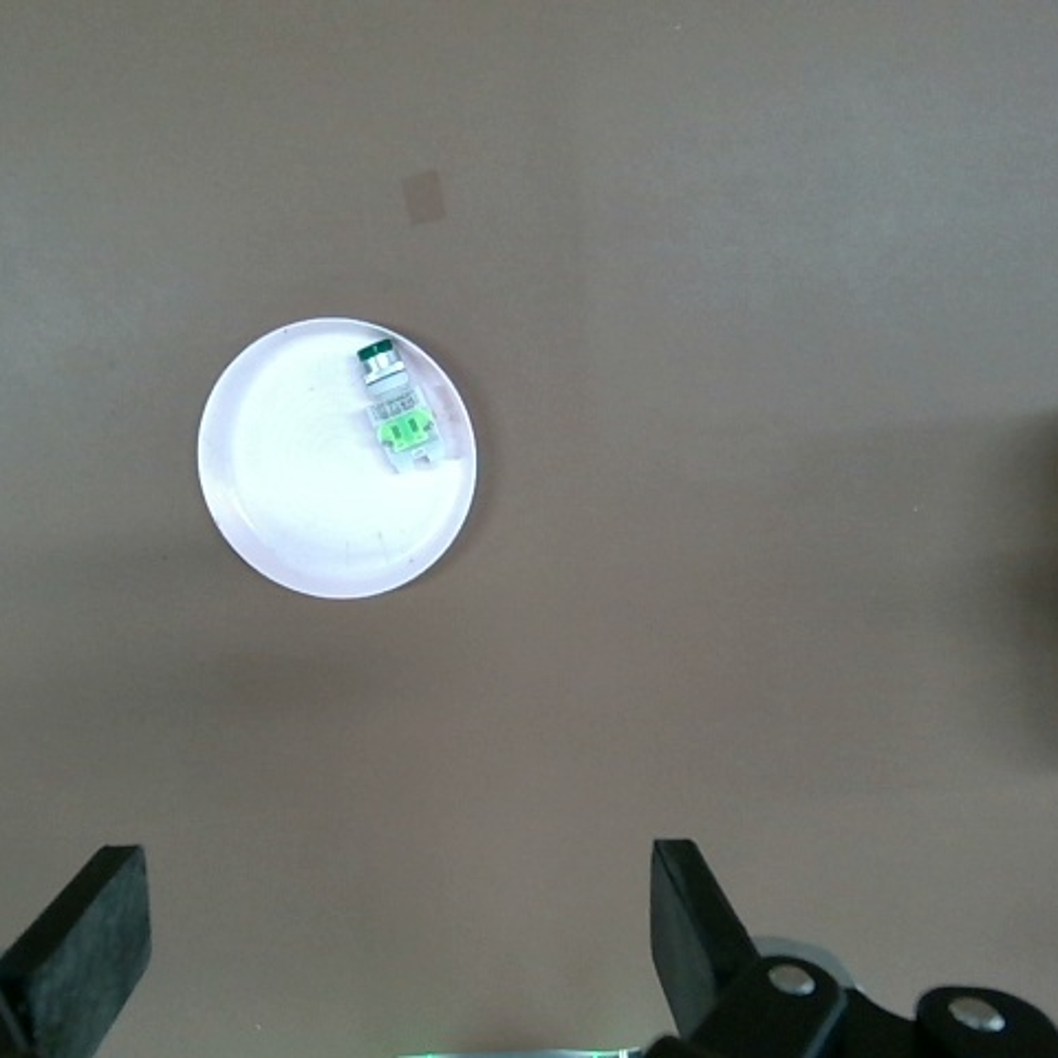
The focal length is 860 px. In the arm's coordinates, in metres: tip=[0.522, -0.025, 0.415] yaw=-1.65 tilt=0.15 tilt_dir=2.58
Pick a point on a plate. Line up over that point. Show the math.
Plate: at (307, 497)
Where the gripper would land: (487, 492)
Gap right in the picture ≈ -0.122 m
Gap up in the picture ≈ -0.001 m
Picture right, in the arm's axes = (cos(yaw), sin(yaw)) = (cos(-1.65), sin(-1.65)) = (-0.079, -0.997)
Picture up, in the arm's axes = (-sin(yaw), cos(yaw)) = (0.997, -0.079)
Move = gap right × picture right + gap up × picture up = -0.122 × (-0.079, -0.997) + (-0.001) × (0.997, -0.079) = (0.009, 0.122) m
Target = tip + move = (0.522, -0.025) + (0.009, 0.122) = (0.531, 0.097) m
Length of the move = √(0.009² + 0.122²) = 0.122 m
Lined up before moving (within 0.02 m)? 0.122 ≥ 0.02, so no
